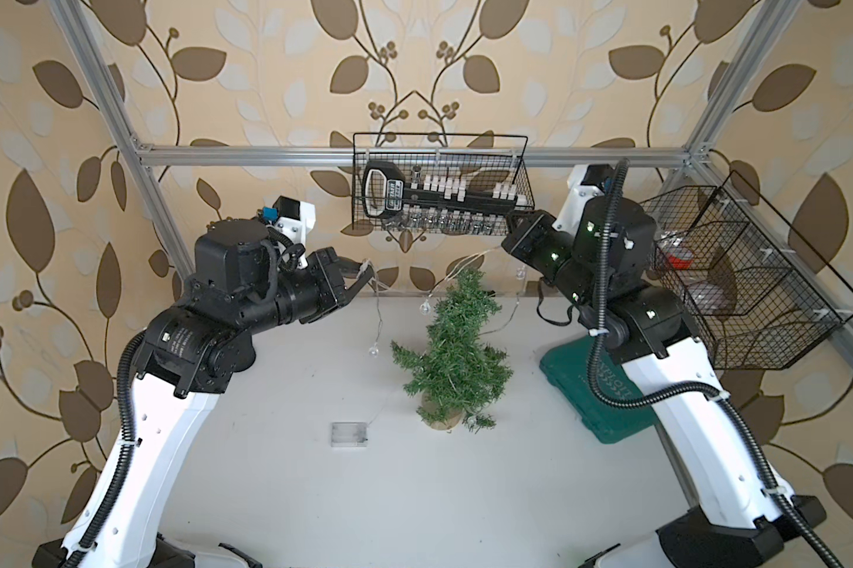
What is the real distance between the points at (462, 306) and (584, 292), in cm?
22.3
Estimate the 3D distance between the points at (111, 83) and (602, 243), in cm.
93.9
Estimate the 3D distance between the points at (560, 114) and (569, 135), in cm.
5.3
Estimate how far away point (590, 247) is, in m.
0.46
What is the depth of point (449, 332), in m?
0.78
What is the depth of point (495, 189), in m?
0.83
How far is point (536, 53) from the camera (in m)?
0.81
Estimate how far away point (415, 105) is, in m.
0.87
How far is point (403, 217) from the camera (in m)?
0.89
